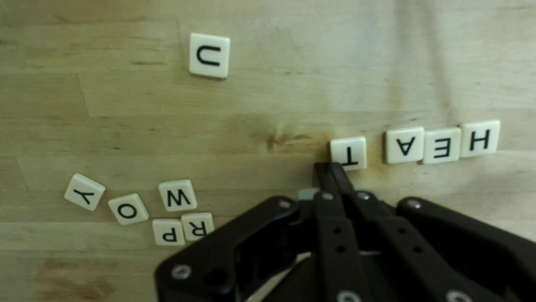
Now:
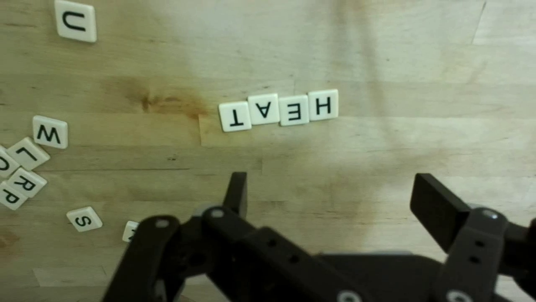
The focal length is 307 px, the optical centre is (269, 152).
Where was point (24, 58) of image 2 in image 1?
[147, 98]
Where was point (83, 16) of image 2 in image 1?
[219, 49]
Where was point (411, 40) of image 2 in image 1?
out of view
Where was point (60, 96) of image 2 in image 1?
[180, 138]
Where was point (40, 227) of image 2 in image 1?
[139, 278]
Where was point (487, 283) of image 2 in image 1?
on the gripper
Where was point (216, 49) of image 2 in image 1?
[361, 78]
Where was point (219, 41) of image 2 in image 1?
[365, 69]
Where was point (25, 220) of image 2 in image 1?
[124, 271]
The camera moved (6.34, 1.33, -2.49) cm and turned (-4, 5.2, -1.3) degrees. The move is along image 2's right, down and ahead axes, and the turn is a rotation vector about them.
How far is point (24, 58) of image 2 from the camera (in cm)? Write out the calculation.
Match in image 1: (147, 98)
Lens distortion: small
Corrected for the turn = (147, 98) rotated by (4, -5.2, 1.3) degrees = (113, 70)
Parallax in x = 113 - 24 = 89 px
Pixels from centre = 113 - 269 = -156 px
Depth = (focal length * move right - pixels from centre * move ahead) / parallax = (307 * 6.34 - (-156) * (-2.49)) / 89 = (1946.38 - 388.44) / 89 = 1557.94 / 89 = 17.5 cm
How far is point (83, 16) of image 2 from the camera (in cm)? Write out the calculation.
Match in image 1: (219, 49)
Lens distortion: small
Corrected for the turn = (219, 49) rotated by (4, -5.2, 1.3) degrees = (191, 21)
Parallax in x = 191 - 83 = 108 px
Pixels from centre = 191 - 269 = -78 px
Depth = (focal length * move right - pixels from centre * move ahead) / parallax = (307 * 6.34 - (-78) * (-2.49)) / 108 = (1946.38 - 194.22) / 108 = 1752.16 / 108 = 16.2 cm
